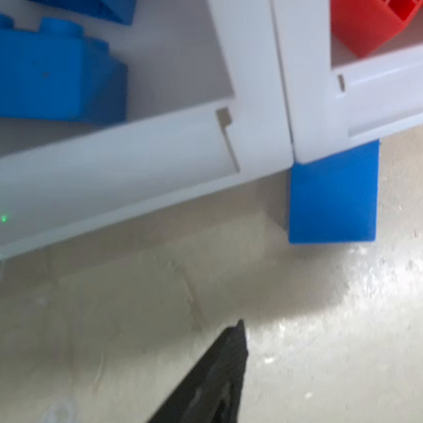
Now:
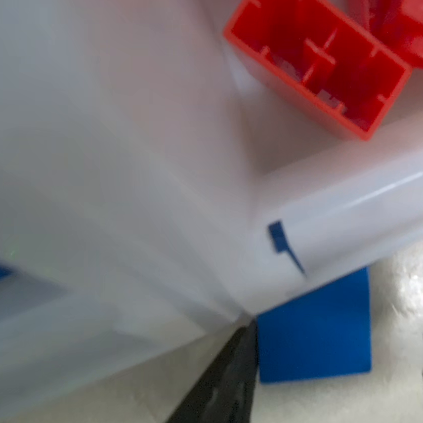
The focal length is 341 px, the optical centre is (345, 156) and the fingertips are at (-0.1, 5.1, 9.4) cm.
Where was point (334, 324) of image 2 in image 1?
[350, 192]
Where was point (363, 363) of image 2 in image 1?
[369, 233]
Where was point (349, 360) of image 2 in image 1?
[359, 228]
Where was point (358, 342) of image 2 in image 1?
[367, 213]
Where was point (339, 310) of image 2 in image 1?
[355, 179]
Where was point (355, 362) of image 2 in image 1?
[364, 231]
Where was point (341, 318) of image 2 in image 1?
[356, 187]
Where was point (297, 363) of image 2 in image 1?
[319, 225]
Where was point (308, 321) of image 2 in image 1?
[331, 185]
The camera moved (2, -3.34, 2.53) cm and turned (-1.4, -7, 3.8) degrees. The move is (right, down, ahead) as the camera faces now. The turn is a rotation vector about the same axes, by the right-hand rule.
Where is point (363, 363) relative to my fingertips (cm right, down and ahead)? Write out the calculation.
Same point in image 1: (369, 233)
Lens distortion: small
Corrected for the turn = (369, 233) rotated by (1.4, 7, -3.8) degrees = (416, 222)
Shift in y = 222 - 363 = -141 px
Pixels from centre = 222 - 156 = 66 px
Depth = (focal length * move down - pixels from centre * move ahead) / shift = (341 * (-3.34) - 66 * 2.53) / (-141) = (-1138.94 - 166.98) / (-141) = -1305.92 / (-141) = 9.3 cm
Right of the camera ~ 0.5 cm
Down from the camera ~ 5.3 cm
Offset = (right, down, depth) - fingertips = (0.5, 5.3, 9.3) - (-0.1, 5.1, 9.4) = (0.6, 0.2, -0.1) cm
Between the fingers? yes
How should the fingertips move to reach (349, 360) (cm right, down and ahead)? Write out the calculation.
Same point in image 1: (359, 228)
Lens distortion: small
Corrected for the turn = (359, 228) rotated by (1.4, 7, -3.8) degrees = (405, 218)
Shift in y = 218 - 360 = -142 px
Pixels from centre = 218 - 156 = 62 px
Depth = (focal length * move down - pixels from centre * move ahead) / shift = (341 * (-3.34) - 62 * 2.53) / (-142) = (-1138.94 - 156.86) / (-142) = -1295.8 / (-142) = 9.1 cm
Right of the camera ~ 0.1 cm
Down from the camera ~ 5.1 cm
Offset = (right, down, depth) - fingertips = (0.1, 5.1, 9.1) - (-0.1, 5.1, 9.4) = (0.2, 0.0, -0.3) cm
Between the fingers? yes
